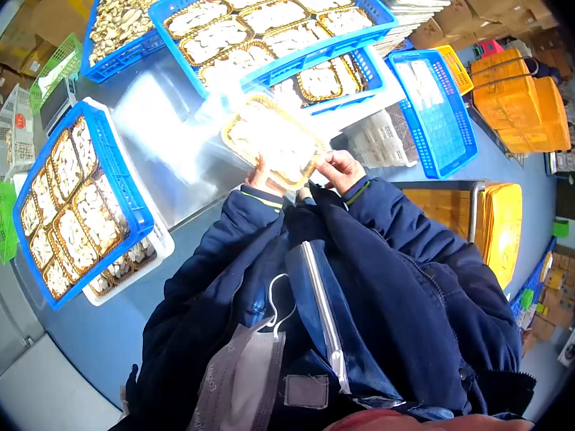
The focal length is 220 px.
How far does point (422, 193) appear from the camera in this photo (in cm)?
99.5

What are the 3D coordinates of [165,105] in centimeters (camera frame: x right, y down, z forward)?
(-35.1, -32.0, 51.4)

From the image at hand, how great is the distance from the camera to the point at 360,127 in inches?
43.36

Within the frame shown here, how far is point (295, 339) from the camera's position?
0.551ft

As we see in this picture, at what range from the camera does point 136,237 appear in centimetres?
38.9

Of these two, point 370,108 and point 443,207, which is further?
point 443,207

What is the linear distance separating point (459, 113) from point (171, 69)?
52.11 inches

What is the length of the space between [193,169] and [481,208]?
1.06 meters

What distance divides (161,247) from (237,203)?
0.30 m

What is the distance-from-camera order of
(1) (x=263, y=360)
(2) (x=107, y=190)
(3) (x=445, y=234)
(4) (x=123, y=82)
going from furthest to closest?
(4) (x=123, y=82) → (2) (x=107, y=190) → (3) (x=445, y=234) → (1) (x=263, y=360)

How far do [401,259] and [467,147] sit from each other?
1165 mm

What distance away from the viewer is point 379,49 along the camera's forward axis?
0.93m

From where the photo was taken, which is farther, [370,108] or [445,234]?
[370,108]

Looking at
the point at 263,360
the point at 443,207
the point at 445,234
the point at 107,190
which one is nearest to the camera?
the point at 263,360

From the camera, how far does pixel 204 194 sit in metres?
0.59

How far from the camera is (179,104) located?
512mm

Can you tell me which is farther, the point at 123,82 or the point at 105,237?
the point at 123,82

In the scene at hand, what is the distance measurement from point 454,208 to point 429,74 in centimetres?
68.5

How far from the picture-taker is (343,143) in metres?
1.39

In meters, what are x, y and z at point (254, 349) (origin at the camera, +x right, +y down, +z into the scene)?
(-0.026, 0.112, 0.159)

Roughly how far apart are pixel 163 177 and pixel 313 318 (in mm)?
574

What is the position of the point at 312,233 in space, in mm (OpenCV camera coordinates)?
(46, 32, 405)

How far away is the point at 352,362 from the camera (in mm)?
134
